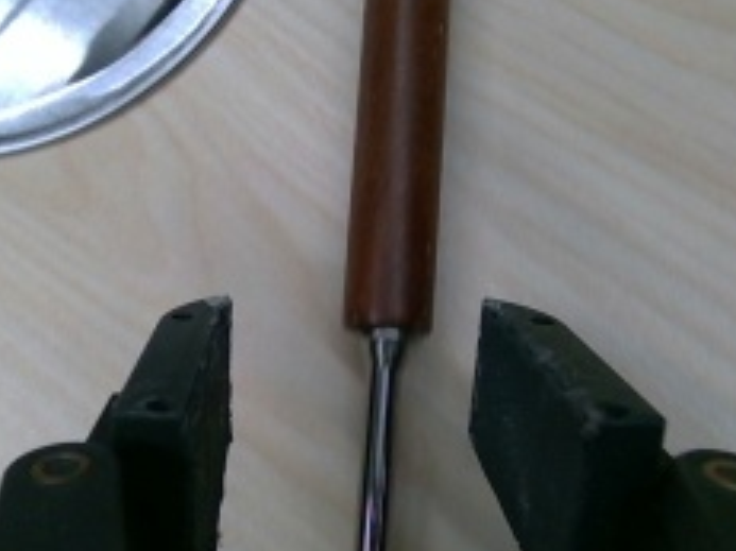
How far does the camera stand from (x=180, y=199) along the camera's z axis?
15.0 centimetres

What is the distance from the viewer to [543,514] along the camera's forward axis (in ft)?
0.261

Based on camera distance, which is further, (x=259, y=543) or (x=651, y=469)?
(x=259, y=543)

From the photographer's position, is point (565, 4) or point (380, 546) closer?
point (380, 546)

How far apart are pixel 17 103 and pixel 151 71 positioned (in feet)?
0.106

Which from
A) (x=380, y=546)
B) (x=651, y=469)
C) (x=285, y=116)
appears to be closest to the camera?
(x=651, y=469)

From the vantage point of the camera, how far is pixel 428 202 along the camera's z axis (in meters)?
0.139

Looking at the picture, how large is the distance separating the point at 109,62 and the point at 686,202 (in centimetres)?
12.9

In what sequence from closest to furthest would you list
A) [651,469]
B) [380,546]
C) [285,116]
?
[651,469], [380,546], [285,116]

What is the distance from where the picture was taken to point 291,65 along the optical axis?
0.156 metres

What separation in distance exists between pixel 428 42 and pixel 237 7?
48mm

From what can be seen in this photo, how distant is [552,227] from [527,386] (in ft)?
0.233

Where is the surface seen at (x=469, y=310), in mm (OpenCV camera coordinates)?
(20, 7, 146)

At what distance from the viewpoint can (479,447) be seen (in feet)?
0.325

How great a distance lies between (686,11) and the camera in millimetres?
159

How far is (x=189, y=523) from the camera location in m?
0.071

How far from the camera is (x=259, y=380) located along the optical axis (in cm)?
14.2

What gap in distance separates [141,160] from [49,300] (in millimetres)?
37

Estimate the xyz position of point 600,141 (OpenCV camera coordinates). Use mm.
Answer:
(48, -28, 153)

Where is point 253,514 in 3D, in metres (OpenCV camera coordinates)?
(-0.023, 0.049, 0.137)

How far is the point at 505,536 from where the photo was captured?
13.7 cm

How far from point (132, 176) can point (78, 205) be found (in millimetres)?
14
